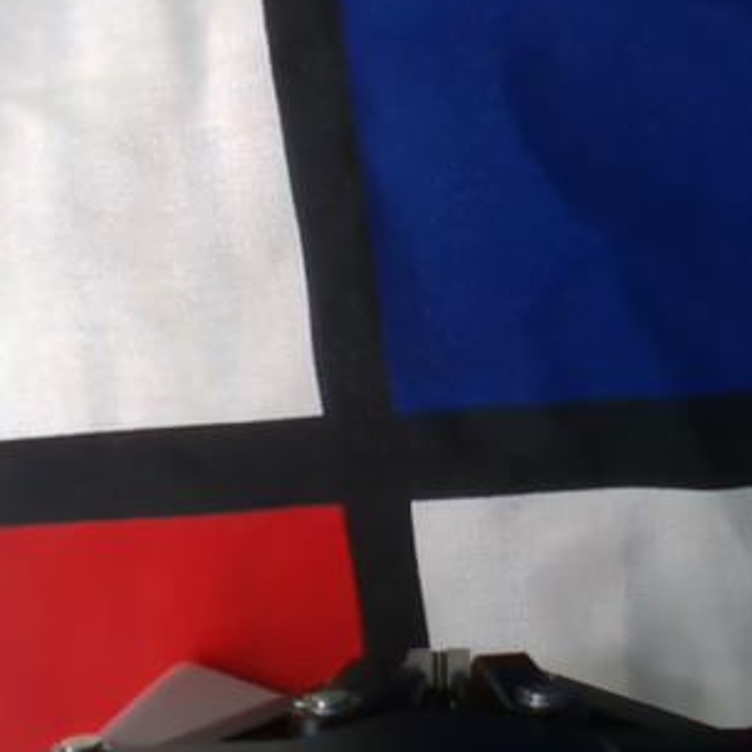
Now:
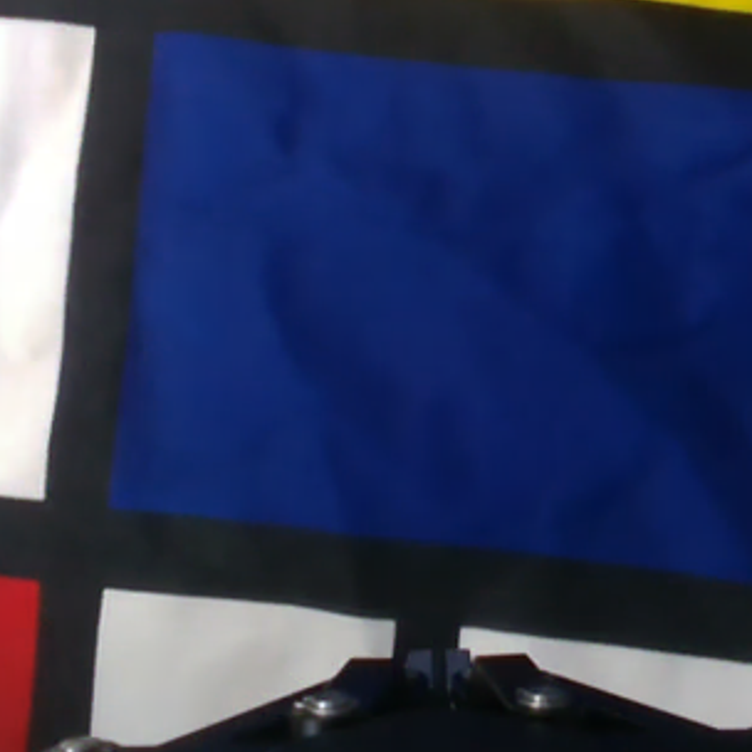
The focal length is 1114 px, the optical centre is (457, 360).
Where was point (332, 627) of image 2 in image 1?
[680, 505]
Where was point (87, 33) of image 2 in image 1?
out of view
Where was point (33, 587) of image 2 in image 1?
[336, 512]
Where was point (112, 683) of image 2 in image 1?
[442, 599]
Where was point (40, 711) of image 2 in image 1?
[371, 635]
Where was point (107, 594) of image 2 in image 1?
[416, 507]
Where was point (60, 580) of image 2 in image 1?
[362, 500]
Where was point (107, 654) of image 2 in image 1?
[430, 571]
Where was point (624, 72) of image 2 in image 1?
out of view
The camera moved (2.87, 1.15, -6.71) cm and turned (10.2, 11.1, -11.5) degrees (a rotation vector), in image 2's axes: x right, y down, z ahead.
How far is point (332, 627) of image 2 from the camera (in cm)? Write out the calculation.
Match in image 1: (680, 505)
Lens distortion: small
With the camera's turn undone = (680, 505) rotated by (-10.2, -11.1, 11.5) degrees = (413, 730)
Disparity in y = 730 - 627 = 103 px
Pixels from centre = 730 - 360 = 370 px
Depth = (focal length * move down - pixels from centre * move ahead) / disparity = (1114 * 1.15 - 370 * (-6.71)) / 103 = (1281.1 - (-2482.7)) / 103 = 3763.8 / 103 = 36.5 cm
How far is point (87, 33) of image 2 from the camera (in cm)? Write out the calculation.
Match in image 1: out of view, so can't triangulate
Estimated depth: about 36.9 cm
